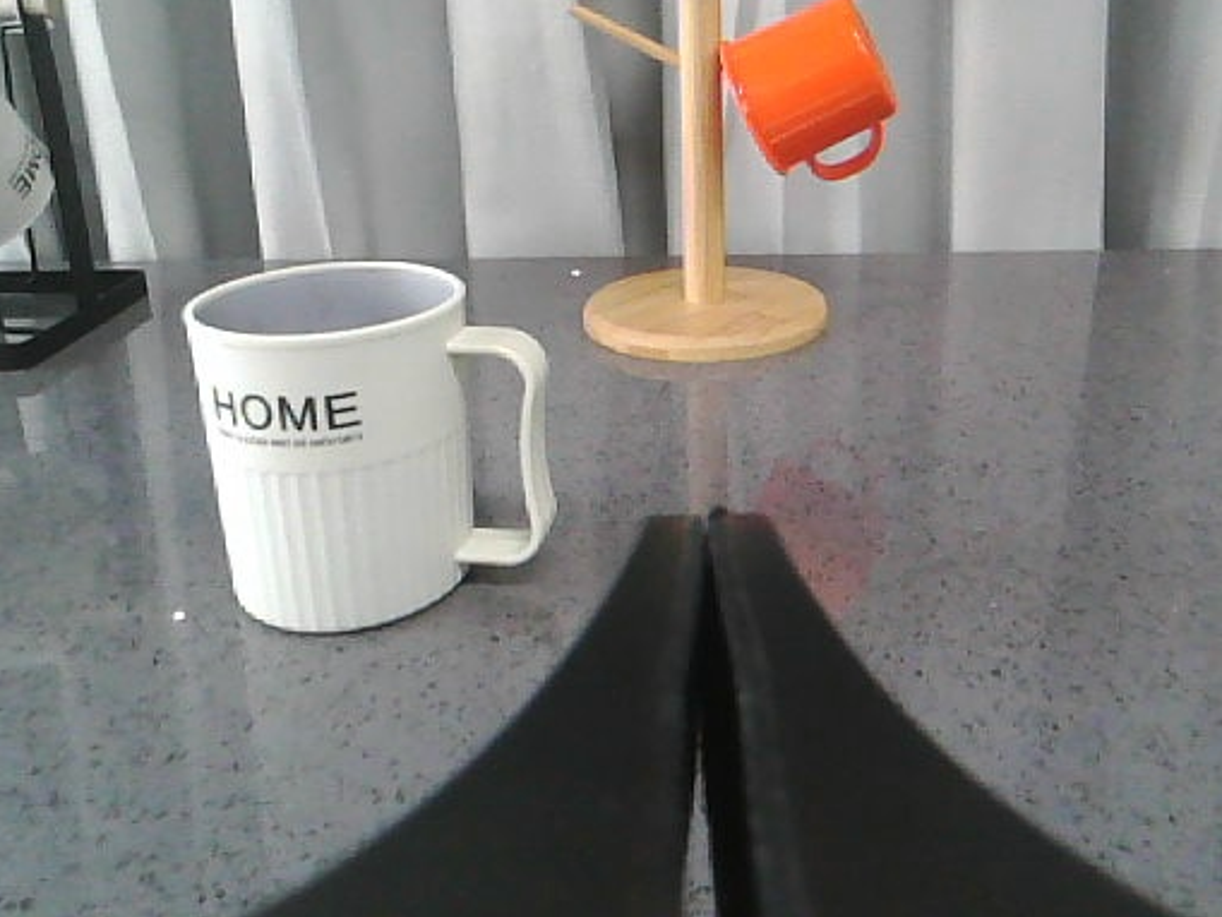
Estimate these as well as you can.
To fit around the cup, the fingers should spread 100 mm.
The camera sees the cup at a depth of 342 mm.
